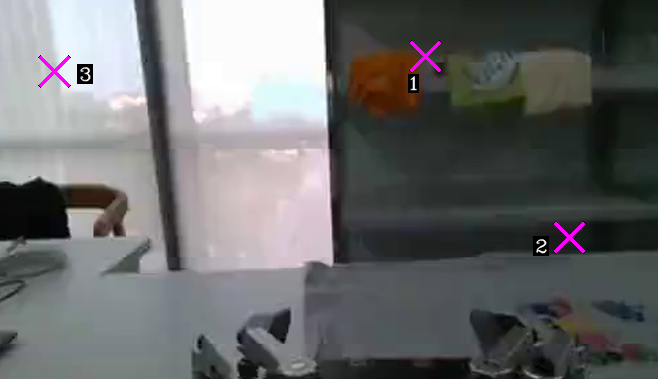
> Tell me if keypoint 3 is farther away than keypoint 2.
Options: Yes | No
Yes
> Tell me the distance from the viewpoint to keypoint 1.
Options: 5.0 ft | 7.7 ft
5.0 ft
